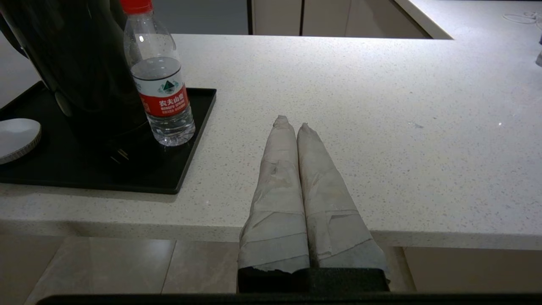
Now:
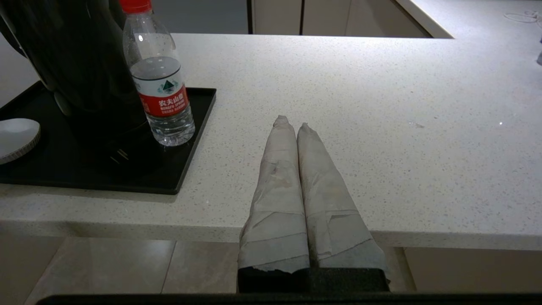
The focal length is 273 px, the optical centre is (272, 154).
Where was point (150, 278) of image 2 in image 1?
[150, 279]
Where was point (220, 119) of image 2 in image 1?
[220, 119]
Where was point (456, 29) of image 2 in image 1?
[455, 29]
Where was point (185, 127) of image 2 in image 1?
[185, 127]
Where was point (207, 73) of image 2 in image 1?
[207, 74]
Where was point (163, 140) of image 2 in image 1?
[163, 140]
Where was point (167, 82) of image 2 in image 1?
[167, 82]
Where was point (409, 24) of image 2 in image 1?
[408, 25]
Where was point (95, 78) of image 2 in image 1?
[96, 78]
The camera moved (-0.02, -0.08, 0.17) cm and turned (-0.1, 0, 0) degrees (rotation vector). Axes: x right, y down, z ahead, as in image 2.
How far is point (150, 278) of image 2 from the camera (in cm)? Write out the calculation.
Match in image 1: (150, 279)
Lens distortion: small
Without the rotation = (150, 279) rotated by (0.1, 0, 0) degrees = (150, 278)
Disparity in x = 150 - 150 = 0 px, too small to triangulate
Estimated depth ≈ 106.6 cm
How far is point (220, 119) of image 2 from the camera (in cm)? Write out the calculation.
Match in image 1: (220, 119)
Lens distortion: small
Without the rotation = (220, 119) rotated by (0.1, 0, 0) degrees = (220, 119)
Disparity in x = 220 - 220 = 0 px, too small to triangulate
Estimated depth ≈ 47.7 cm
